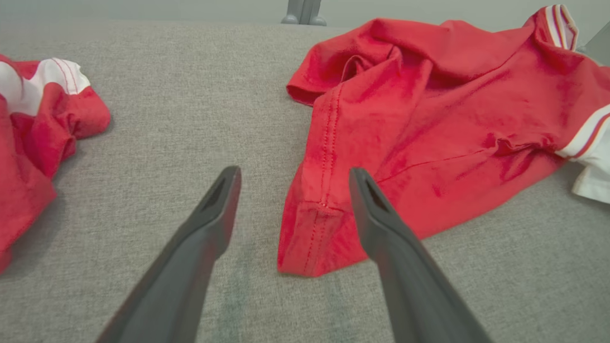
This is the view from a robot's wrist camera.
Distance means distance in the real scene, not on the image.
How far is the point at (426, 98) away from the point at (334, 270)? 14.5cm
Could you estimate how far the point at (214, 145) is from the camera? 18.9cm
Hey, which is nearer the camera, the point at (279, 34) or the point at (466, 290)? the point at (466, 290)
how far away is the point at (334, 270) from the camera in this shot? 15.8cm
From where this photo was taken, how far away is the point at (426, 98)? 21.1cm
